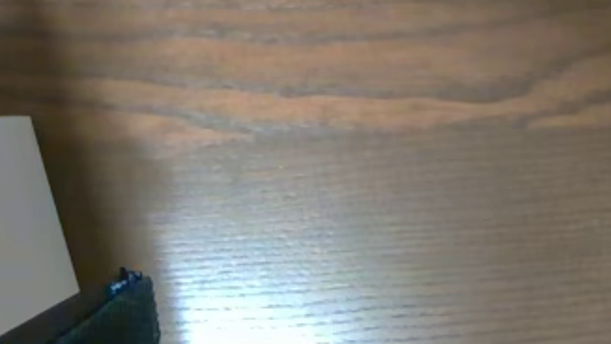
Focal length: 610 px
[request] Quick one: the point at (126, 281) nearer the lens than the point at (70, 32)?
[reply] yes
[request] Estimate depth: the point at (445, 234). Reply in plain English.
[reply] Roughly 30.4 cm from the viewpoint.
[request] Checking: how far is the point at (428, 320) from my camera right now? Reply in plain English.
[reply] 30.9 cm or so.
